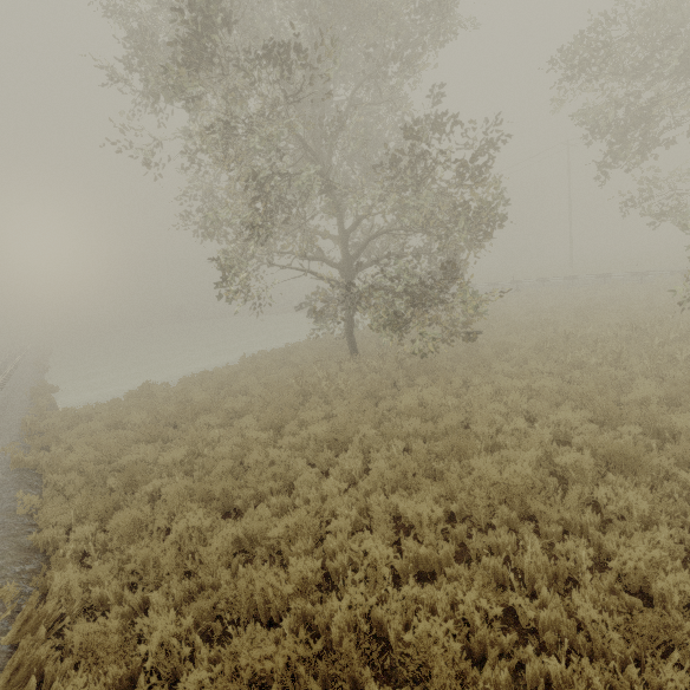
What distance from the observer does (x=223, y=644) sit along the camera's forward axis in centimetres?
440

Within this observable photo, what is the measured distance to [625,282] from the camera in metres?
24.8

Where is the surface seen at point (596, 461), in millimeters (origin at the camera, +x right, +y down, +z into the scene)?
(4117, 1918, 6087)

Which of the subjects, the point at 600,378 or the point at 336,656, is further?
the point at 600,378

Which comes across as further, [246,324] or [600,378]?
[246,324]

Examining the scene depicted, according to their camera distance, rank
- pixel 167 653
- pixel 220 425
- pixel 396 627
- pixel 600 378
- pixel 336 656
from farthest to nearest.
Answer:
pixel 220 425, pixel 600 378, pixel 167 653, pixel 396 627, pixel 336 656

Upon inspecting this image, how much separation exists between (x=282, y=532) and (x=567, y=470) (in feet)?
16.1

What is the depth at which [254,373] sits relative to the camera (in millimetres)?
16815

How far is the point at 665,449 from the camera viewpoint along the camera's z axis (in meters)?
6.45

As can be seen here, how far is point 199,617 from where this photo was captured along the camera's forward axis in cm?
457

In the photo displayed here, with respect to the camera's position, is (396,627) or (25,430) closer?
(396,627)

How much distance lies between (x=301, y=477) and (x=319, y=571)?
2.19 m

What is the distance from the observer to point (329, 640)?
4118 mm

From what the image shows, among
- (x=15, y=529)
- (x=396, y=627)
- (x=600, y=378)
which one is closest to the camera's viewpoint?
(x=396, y=627)

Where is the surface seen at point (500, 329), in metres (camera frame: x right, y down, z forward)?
(7.16, -0.70, 17.36)

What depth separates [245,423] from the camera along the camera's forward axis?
10.5 meters

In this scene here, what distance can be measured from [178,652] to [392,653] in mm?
2550

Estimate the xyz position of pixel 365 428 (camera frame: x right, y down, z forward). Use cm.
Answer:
(47, 190, 850)

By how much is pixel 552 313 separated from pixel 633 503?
52.3 ft

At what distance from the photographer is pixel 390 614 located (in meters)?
4.19

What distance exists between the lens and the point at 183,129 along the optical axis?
1330 centimetres
